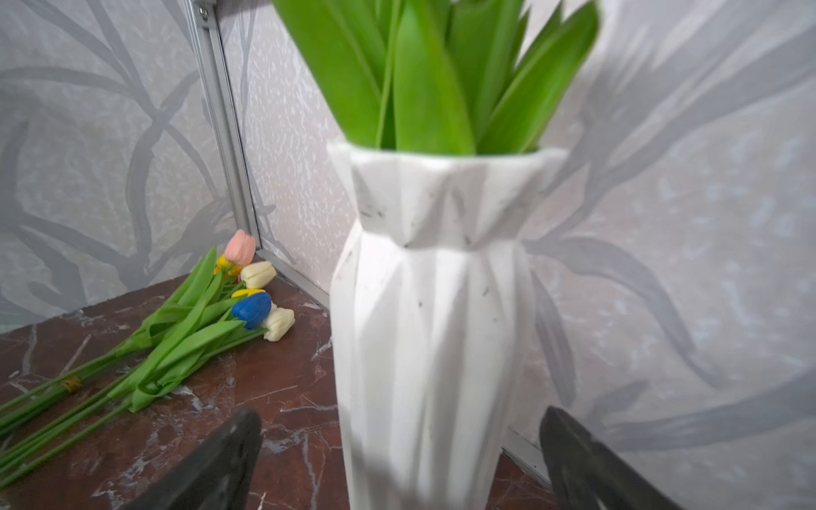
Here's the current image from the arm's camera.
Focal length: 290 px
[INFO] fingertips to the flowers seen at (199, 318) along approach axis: 200 millimetres
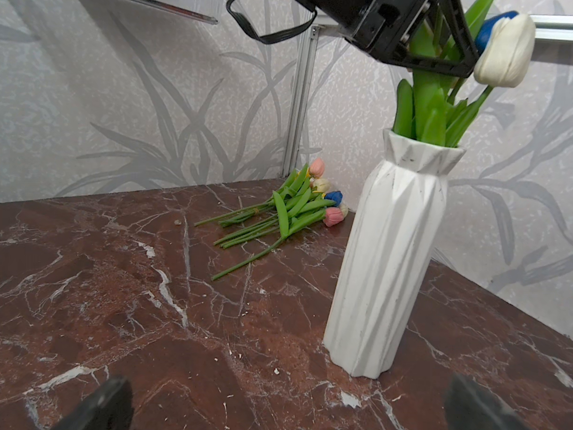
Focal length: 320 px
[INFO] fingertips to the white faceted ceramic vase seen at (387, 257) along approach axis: 181 millimetres
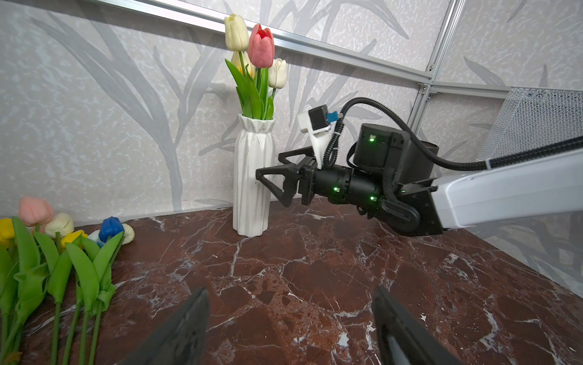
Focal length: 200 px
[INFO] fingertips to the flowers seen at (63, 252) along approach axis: 177 millimetres
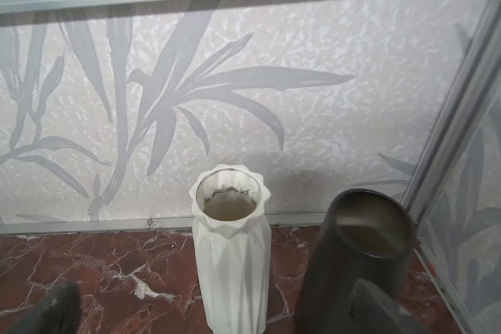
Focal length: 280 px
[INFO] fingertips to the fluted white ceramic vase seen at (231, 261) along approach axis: 111 millimetres
